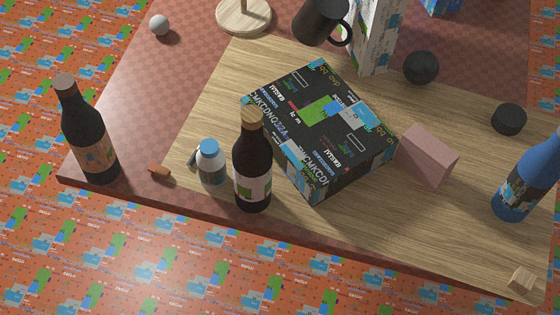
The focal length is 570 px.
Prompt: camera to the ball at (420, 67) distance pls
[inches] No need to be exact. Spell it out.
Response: Forty-one inches

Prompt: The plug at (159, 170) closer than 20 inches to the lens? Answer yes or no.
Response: No

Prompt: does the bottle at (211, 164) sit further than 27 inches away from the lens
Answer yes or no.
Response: Yes

